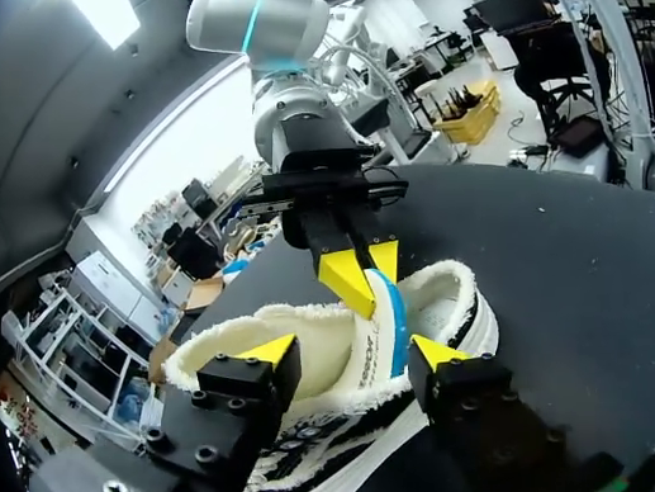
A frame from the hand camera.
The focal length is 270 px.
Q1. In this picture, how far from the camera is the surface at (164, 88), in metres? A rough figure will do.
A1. 3.15 metres

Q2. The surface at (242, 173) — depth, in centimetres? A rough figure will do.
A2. 430 centimetres

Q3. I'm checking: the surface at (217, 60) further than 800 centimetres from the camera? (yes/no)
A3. no

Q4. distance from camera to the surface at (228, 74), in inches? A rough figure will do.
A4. 148 inches

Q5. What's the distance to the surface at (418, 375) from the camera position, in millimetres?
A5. 90 millimetres

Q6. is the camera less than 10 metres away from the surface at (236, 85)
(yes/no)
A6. yes

